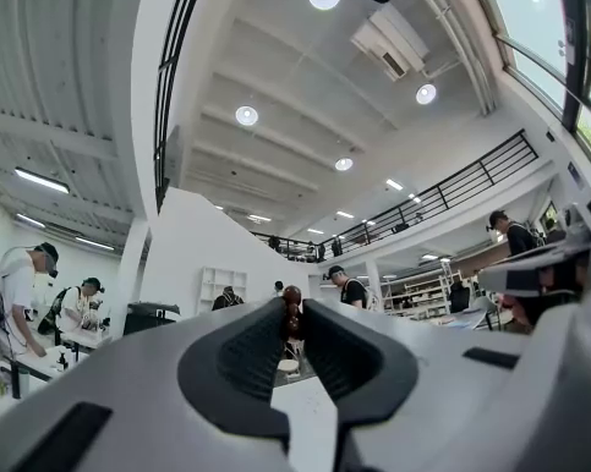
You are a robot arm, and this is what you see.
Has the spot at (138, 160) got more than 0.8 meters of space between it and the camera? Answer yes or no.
yes
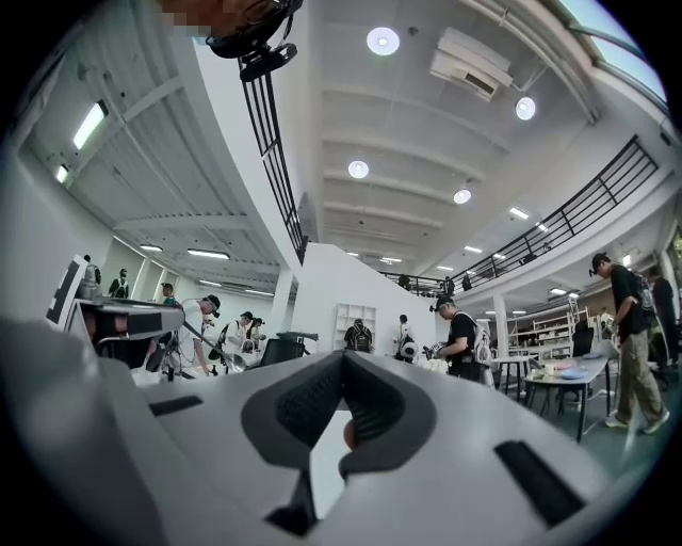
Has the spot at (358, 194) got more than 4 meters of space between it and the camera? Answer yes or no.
yes
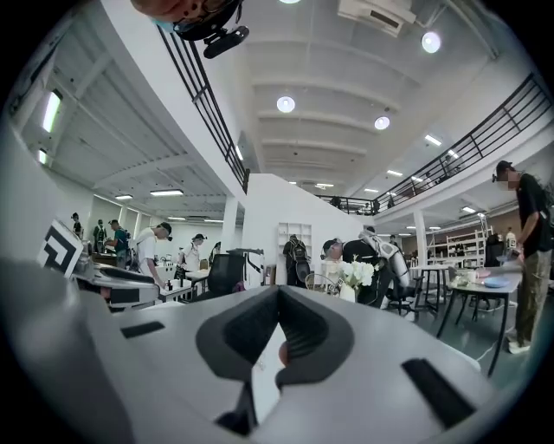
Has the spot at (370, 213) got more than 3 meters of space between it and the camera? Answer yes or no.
yes
